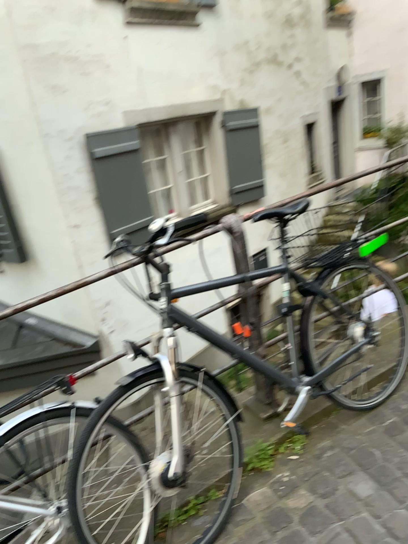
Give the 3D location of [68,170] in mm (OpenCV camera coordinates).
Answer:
(-1255, -921, 4176)

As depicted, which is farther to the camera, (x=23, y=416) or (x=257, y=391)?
(x=257, y=391)

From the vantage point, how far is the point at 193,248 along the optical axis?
184 cm

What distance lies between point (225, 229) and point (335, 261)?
553 millimetres

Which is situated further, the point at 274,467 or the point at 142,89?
the point at 142,89

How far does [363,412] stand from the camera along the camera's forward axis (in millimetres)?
2094

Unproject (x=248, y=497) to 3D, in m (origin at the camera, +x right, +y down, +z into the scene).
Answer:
(0.17, 0.89, 1.78)

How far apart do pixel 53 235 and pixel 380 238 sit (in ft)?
11.2

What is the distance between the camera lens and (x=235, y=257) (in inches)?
74.3

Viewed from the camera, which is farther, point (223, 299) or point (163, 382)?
point (223, 299)

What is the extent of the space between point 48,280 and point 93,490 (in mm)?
3320

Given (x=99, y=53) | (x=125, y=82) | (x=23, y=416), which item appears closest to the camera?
(x=23, y=416)

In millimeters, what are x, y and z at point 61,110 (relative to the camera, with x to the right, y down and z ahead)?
(-1279, -1428, 4066)

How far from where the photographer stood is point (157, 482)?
5.47ft

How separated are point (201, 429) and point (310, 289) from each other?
31.9 inches

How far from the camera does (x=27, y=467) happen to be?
4.87 feet

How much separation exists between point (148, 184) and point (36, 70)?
1.55 meters

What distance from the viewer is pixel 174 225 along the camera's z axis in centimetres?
145

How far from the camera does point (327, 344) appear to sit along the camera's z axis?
2.19 meters

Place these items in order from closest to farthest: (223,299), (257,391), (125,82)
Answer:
(223,299) → (257,391) → (125,82)

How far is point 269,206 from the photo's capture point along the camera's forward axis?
6.34ft

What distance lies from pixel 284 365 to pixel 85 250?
2.90 metres

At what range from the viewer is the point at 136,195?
4.77 metres
